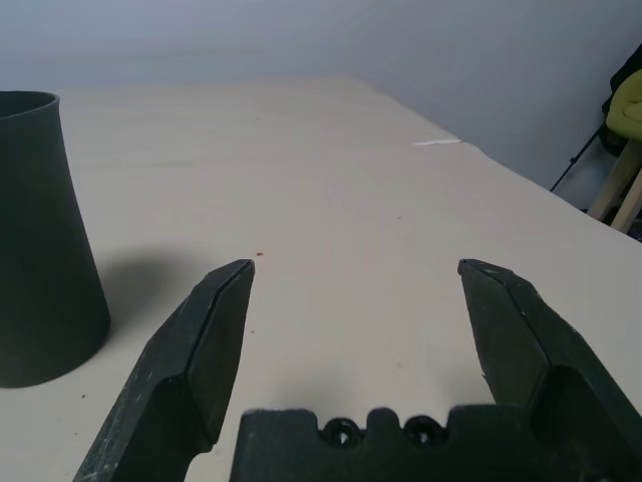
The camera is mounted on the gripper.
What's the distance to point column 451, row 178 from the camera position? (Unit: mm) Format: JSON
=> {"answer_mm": 382}
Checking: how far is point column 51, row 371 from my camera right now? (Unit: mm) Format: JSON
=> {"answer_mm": 177}
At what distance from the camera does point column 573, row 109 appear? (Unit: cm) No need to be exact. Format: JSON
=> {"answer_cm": 164}
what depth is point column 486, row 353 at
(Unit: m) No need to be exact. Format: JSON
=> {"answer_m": 0.10}
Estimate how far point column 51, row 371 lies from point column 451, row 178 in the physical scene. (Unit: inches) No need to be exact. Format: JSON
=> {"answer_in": 14}
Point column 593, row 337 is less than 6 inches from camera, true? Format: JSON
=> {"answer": false}
